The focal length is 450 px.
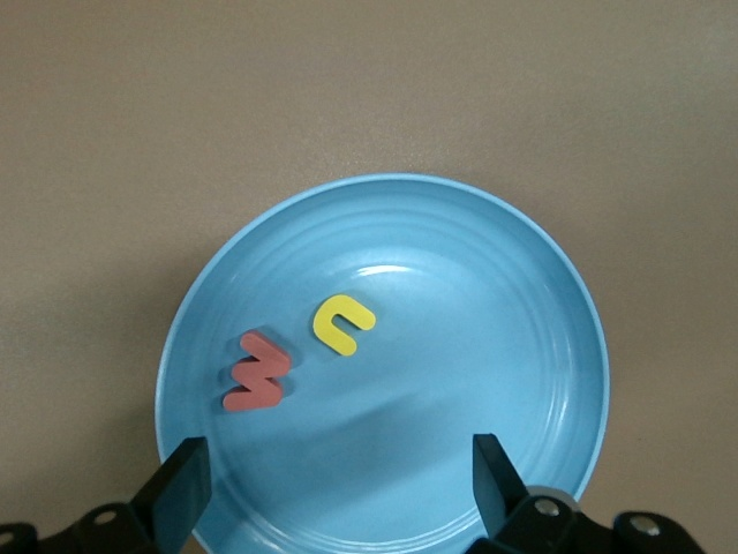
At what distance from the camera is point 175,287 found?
19.7cm

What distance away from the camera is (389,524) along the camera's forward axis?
0.694 ft

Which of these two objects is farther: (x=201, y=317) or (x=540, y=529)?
(x=201, y=317)

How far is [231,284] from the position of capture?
18.5 cm

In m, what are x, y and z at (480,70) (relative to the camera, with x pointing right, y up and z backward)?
(0.051, 0.098, -0.210)

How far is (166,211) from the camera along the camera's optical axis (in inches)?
7.63

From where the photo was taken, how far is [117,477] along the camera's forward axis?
198 mm

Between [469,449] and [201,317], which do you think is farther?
[469,449]

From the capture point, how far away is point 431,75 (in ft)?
0.677

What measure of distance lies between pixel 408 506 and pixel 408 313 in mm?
93

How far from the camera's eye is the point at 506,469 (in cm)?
12.3

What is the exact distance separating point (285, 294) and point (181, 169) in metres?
0.071

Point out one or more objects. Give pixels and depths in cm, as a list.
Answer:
- sky blue plate (484,312): 21.2 cm
- red w-shaped letter (256,373): 19.4 cm

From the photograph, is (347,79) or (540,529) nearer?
(540,529)

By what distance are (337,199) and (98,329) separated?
119 mm

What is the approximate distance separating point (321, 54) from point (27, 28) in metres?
0.119

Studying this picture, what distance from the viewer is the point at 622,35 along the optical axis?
0.717 feet

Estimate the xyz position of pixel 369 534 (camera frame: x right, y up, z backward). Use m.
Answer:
(-0.001, -0.121, -0.210)
